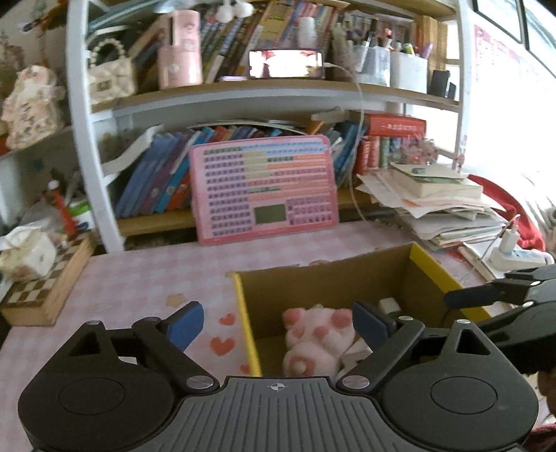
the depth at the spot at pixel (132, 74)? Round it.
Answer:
Around 41 cm.
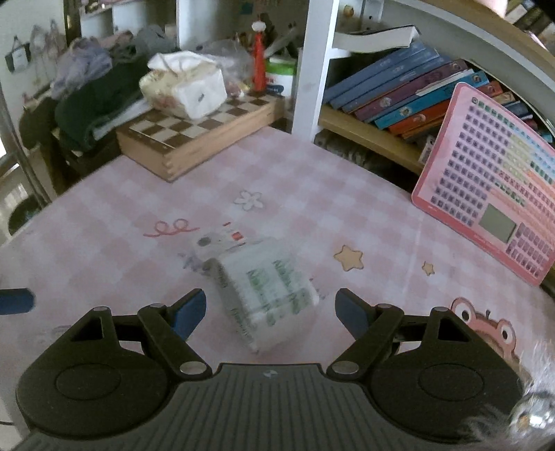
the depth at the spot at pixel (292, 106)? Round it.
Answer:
Around 50 cm.
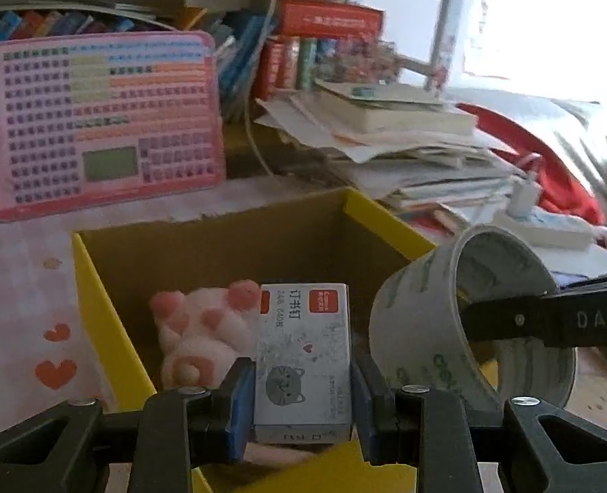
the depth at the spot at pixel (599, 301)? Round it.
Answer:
Around 14 cm.
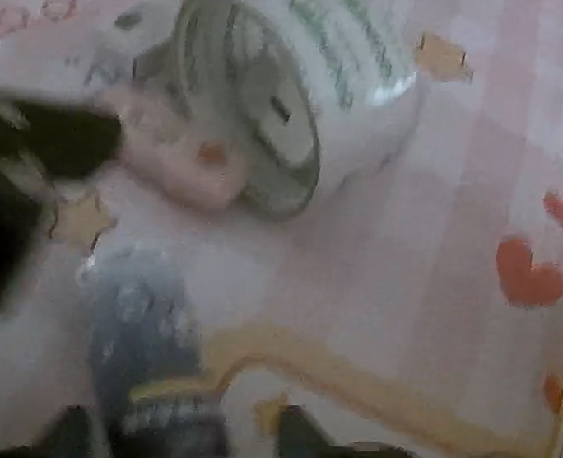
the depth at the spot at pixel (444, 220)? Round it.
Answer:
Around 25 cm.
